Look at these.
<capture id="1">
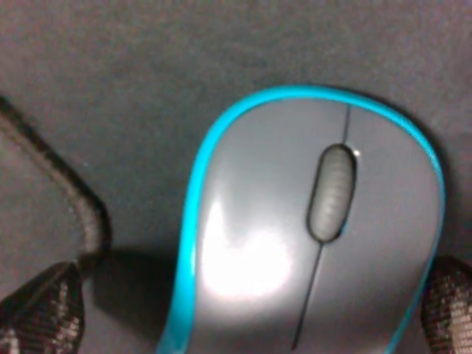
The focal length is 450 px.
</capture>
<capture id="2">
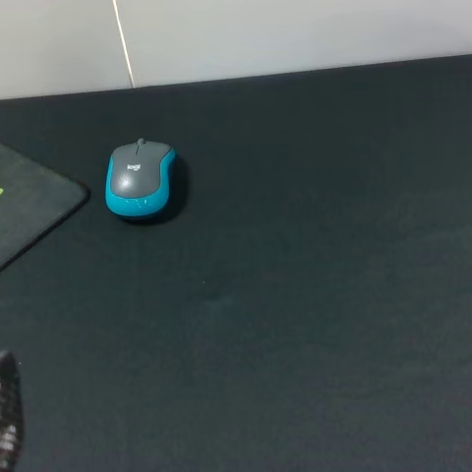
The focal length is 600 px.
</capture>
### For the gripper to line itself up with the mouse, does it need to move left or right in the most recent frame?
Left.

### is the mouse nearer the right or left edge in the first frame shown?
Right.

